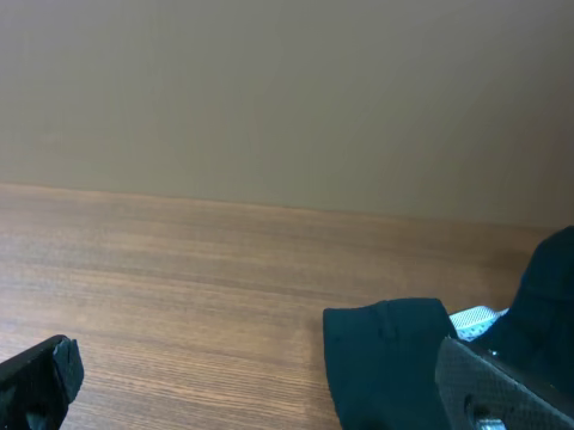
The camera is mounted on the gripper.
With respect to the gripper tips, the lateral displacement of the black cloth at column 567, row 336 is 272 millimetres to the right.
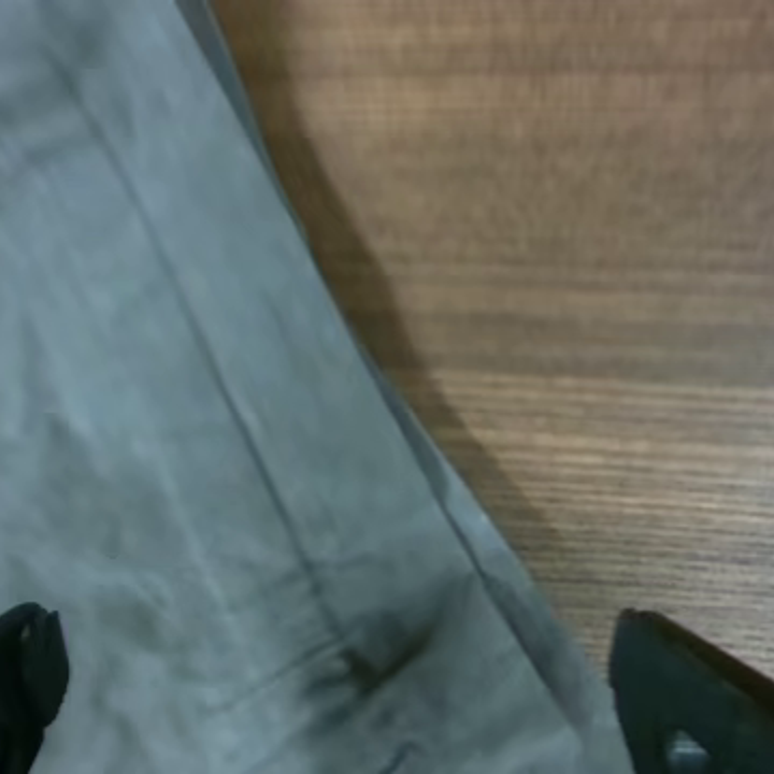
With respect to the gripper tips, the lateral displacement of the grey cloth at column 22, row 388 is 76 millimetres to the left.
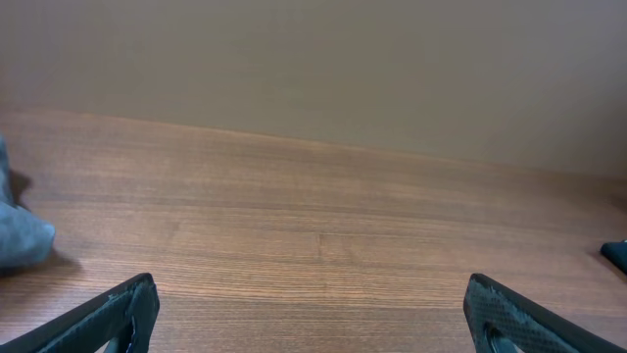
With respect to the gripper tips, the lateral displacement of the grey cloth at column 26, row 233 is 228 millimetres to the left.
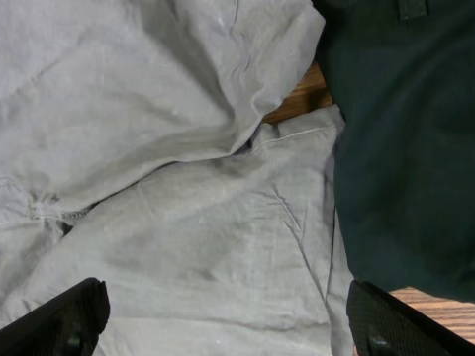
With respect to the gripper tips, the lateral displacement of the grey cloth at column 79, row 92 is 131 millimetres to the left.
